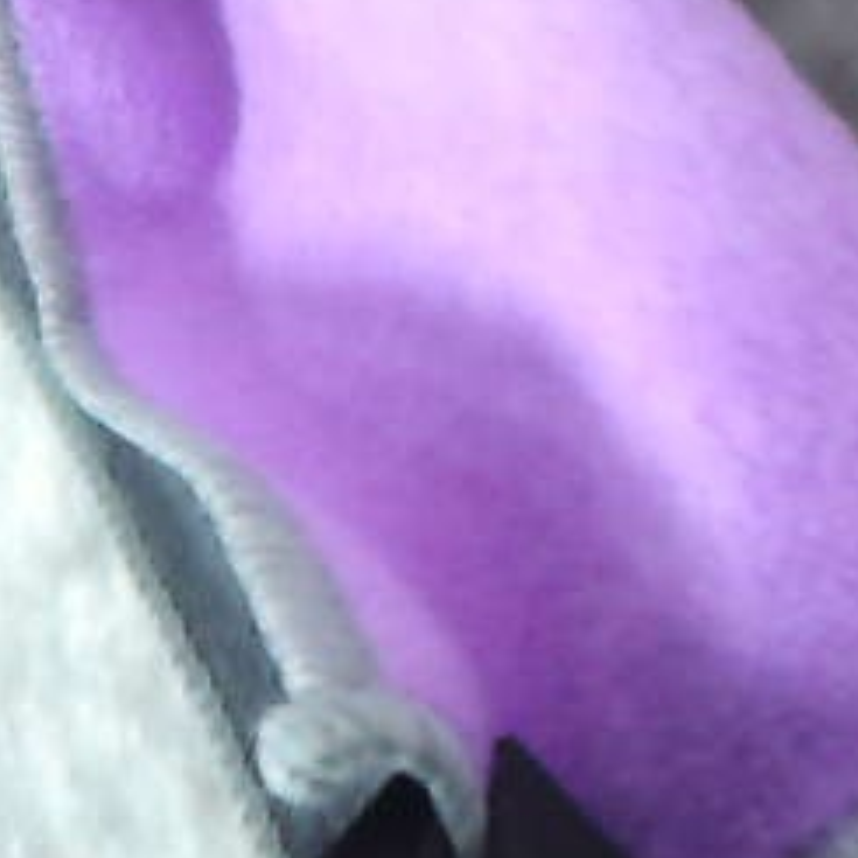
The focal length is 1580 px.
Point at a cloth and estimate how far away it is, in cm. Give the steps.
Location: (600, 432)
Opposite edges: (197, 494), (741, 14)
Size in pixels = √((741 - 197)² + (494 - 14)²) = 725 px
Real size ≈ 6.8 cm
Distance = focal length · real size / size in pixels = 1580 · 6.8 / 725 = 14.8 cm
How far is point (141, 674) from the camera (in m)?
0.238
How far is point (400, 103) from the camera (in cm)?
16.5
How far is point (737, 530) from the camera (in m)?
0.131
